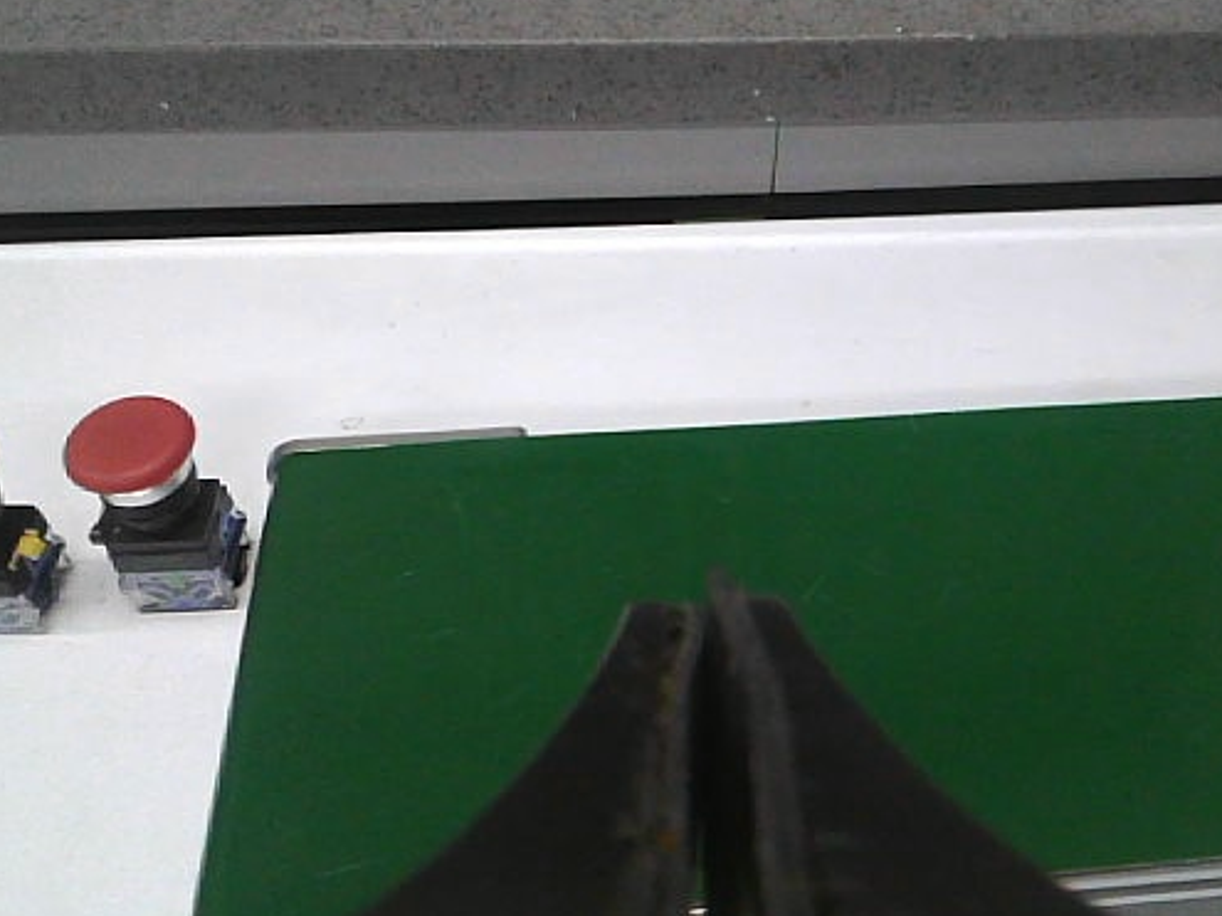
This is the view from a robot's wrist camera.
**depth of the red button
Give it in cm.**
36.9

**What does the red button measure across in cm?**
3.6

